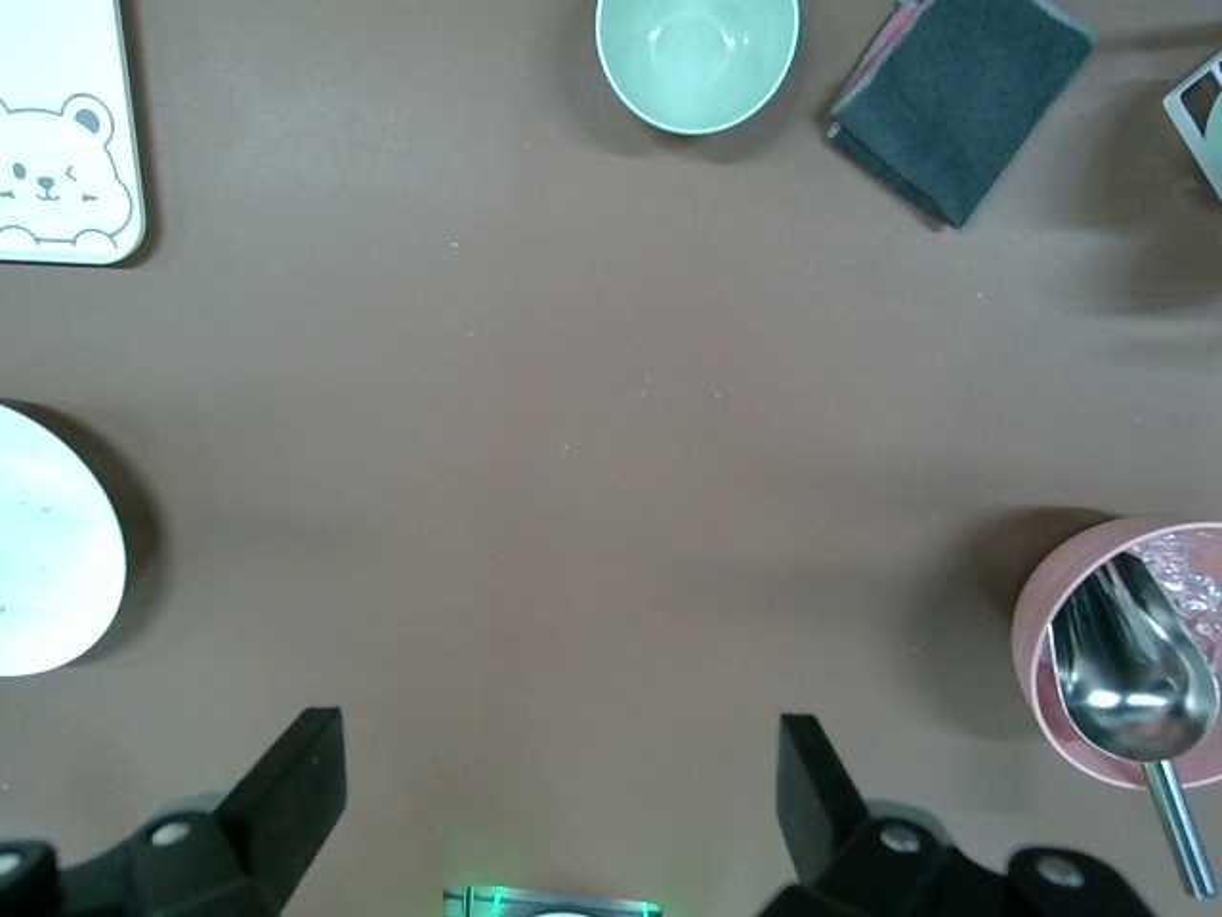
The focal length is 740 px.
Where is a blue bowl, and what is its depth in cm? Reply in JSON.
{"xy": [694, 65], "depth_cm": 47.1}
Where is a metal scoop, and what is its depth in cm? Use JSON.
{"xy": [1135, 679], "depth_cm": 50.6}
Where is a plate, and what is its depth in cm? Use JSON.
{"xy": [62, 535], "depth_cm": 57.2}
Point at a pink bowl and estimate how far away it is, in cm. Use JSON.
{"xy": [1062, 572], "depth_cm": 49.0}
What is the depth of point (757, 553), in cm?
56.4
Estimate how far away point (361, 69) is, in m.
0.486
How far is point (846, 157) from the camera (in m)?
0.492
